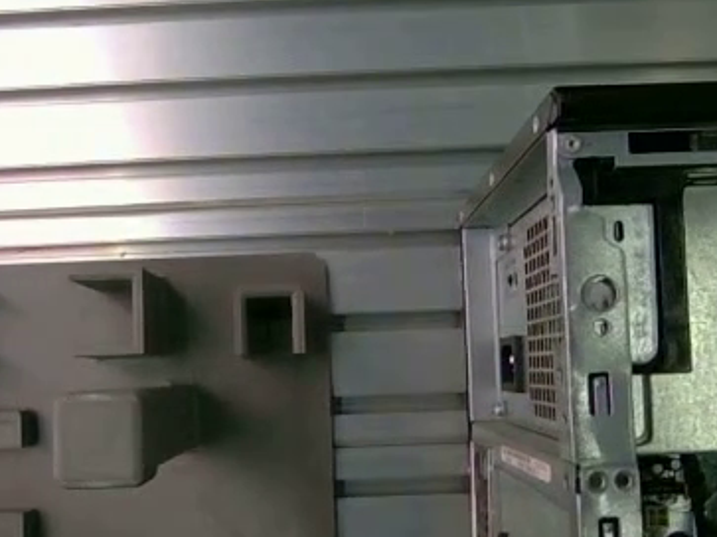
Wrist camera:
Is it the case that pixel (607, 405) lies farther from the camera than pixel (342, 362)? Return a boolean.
False
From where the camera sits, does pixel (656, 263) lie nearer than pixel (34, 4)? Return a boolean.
True
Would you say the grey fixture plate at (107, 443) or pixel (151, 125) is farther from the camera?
Pixel (151, 125)
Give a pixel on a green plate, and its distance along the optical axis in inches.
Green plate not visible
